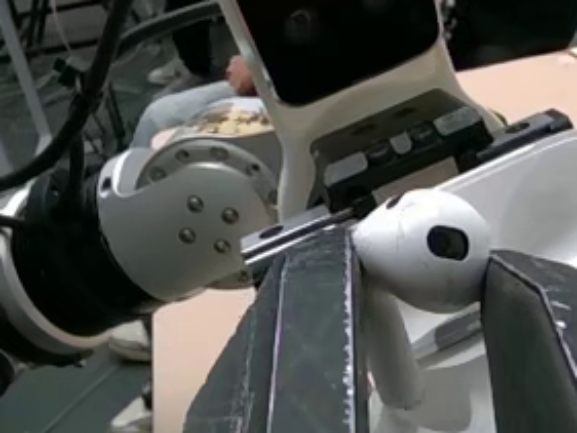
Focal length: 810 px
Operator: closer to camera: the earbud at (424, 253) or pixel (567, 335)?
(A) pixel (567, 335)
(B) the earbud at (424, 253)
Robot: A
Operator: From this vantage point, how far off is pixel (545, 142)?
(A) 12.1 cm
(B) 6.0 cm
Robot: A
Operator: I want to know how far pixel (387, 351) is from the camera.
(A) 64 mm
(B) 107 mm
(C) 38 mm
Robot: B
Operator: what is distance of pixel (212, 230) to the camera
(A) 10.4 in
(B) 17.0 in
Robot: A
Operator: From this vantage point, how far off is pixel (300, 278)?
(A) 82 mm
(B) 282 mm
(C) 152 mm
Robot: A
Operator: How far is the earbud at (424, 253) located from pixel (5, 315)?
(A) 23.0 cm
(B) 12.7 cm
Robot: A
